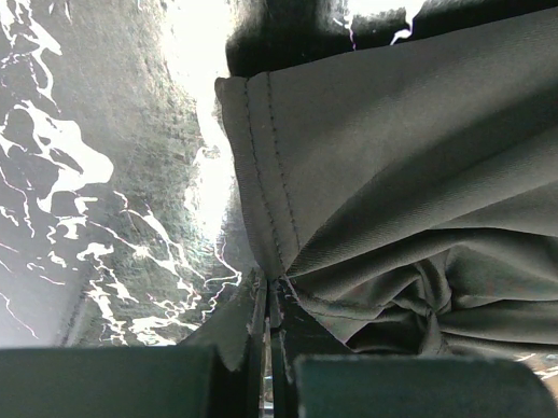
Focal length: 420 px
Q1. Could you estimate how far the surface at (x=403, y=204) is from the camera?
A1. about 13.7 centimetres

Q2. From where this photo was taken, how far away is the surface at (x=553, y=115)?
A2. about 12.0 centimetres

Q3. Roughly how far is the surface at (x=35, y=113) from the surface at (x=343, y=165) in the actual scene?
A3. about 10.5 centimetres

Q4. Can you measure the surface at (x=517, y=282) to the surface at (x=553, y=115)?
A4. about 8.7 centimetres

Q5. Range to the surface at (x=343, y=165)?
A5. about 13.0 centimetres

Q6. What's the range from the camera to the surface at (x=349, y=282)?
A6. about 16.0 centimetres

